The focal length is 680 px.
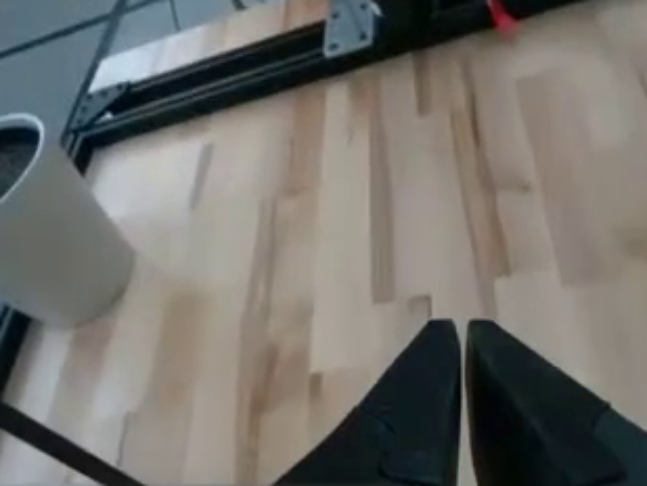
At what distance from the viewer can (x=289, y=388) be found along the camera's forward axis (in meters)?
0.469

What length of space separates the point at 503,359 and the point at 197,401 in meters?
0.433

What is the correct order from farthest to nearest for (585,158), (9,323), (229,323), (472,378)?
(9,323)
(229,323)
(585,158)
(472,378)

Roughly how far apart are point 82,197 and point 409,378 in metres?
0.522

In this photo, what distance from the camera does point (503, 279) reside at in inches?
17.69

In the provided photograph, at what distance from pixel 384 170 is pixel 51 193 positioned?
0.255 metres

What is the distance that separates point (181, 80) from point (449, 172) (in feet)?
1.191

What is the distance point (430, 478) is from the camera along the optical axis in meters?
0.059

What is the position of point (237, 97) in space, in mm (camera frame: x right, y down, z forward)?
(-86, -150, 710)

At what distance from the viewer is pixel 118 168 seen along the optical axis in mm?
726

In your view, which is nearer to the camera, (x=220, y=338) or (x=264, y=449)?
(x=264, y=449)

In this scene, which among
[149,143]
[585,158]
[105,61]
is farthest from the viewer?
[105,61]

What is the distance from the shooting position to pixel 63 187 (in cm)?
53.6

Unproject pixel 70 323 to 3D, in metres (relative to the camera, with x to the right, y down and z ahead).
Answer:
(-0.209, 0.067, 0.593)

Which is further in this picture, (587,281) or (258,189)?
(258,189)

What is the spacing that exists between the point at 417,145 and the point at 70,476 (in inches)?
14.23

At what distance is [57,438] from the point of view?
341mm

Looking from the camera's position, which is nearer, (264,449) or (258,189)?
(264,449)

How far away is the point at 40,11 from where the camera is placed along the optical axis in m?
3.839

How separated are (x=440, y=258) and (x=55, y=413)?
31.7cm

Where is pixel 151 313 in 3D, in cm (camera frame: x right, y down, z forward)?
(-13.7, 5.7, 57.0)

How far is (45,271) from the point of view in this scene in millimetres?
539

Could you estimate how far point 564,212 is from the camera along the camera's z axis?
0.463 metres
